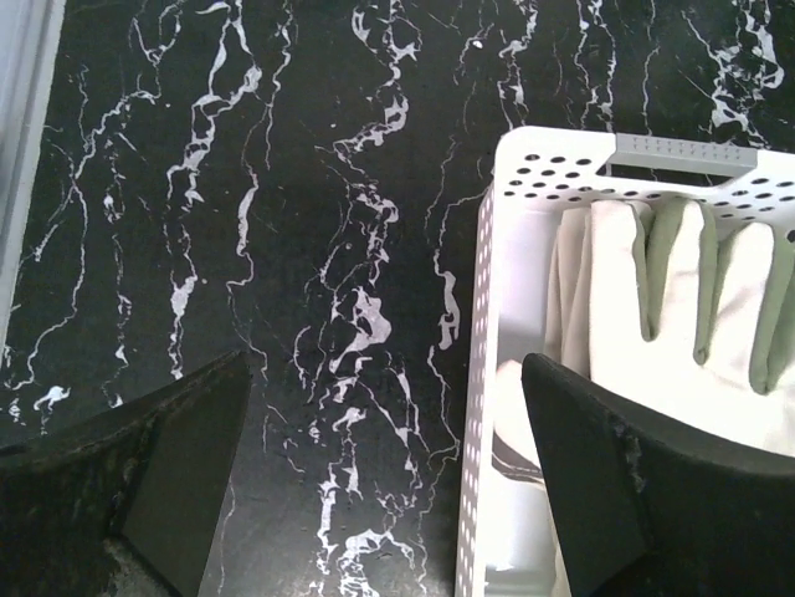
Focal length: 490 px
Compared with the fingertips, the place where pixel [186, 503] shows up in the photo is lower.
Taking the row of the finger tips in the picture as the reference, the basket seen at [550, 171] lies above it.
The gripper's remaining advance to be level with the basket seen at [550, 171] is 0.161 m.
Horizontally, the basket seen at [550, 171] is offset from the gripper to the right.
